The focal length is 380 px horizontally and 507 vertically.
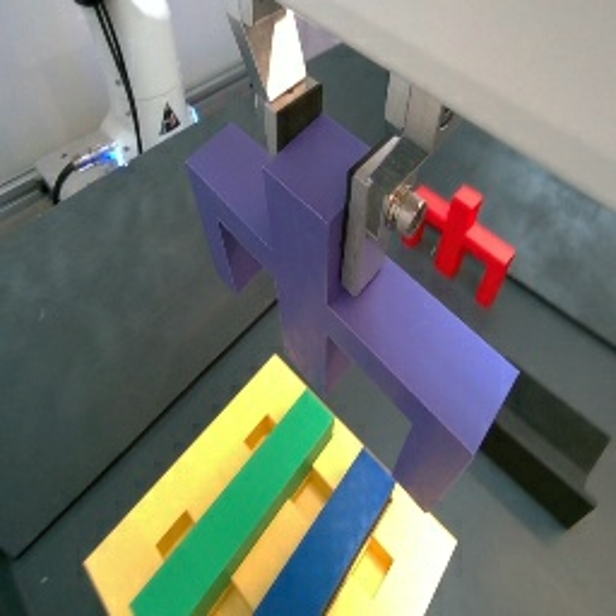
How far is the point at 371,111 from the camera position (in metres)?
0.656

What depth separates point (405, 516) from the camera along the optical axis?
342 mm

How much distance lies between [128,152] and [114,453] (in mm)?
372

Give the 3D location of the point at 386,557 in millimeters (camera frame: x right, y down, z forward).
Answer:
(76, 164, 333)

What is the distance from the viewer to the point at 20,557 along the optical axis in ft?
1.211

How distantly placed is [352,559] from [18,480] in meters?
0.325

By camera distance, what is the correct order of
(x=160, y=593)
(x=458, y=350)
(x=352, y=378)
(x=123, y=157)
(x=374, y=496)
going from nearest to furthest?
(x=458, y=350), (x=160, y=593), (x=374, y=496), (x=352, y=378), (x=123, y=157)

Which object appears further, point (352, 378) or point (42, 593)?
point (352, 378)

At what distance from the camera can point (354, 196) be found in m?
0.119

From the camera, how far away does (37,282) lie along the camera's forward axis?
379 millimetres

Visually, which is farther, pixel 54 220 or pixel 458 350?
pixel 54 220

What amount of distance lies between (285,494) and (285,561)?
0.041m

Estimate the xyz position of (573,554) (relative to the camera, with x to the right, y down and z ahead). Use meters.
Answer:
(0.276, 0.185, 0.378)

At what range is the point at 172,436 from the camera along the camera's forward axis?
0.437m

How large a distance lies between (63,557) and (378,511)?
31.0cm

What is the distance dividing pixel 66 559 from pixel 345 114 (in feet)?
1.913

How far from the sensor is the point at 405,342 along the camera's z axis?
0.470 ft

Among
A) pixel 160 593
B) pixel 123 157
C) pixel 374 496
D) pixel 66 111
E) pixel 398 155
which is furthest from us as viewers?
pixel 66 111

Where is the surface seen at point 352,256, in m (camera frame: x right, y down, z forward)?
(0.018, -0.014, 0.134)

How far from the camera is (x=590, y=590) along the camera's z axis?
0.362m

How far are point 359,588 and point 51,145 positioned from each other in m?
0.846

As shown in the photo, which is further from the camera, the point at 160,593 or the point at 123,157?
the point at 123,157

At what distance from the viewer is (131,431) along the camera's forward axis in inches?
16.66
